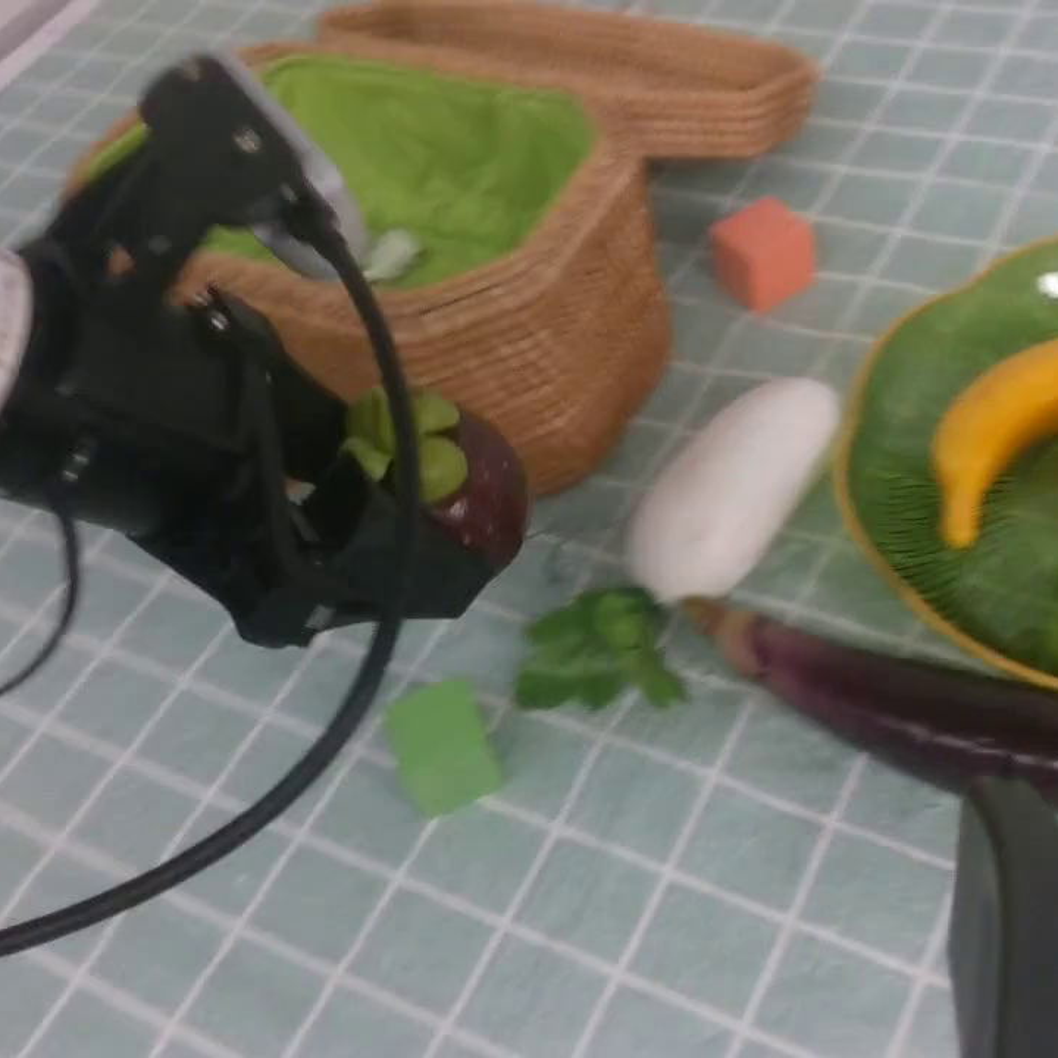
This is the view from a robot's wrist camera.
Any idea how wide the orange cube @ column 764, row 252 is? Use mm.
The orange cube @ column 764, row 252: about 52 mm.
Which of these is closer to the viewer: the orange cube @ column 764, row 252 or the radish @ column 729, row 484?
Closer: the radish
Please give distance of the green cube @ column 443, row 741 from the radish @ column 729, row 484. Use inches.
The distance is about 6.0 in.
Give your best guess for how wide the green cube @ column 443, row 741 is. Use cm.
Maybe 3.6 cm.
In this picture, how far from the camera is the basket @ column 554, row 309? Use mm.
Roughly 545 mm from the viewpoint.
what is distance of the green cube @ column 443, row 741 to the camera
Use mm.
The depth is 506 mm.
